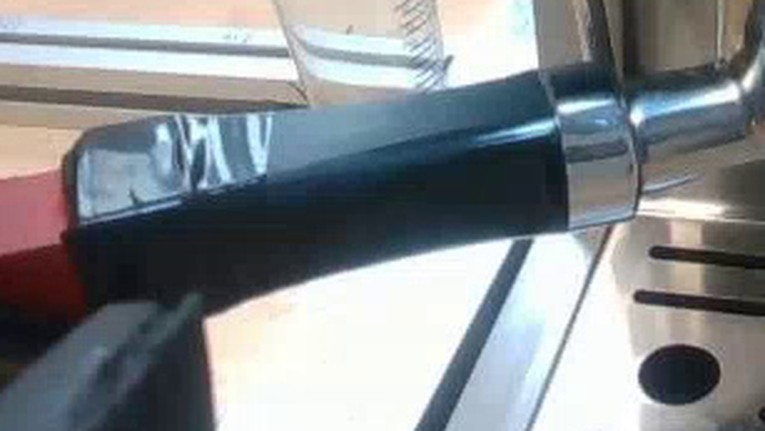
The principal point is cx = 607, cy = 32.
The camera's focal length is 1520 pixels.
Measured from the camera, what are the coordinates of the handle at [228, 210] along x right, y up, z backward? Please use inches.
(-2.1, -1.0, -8.6)
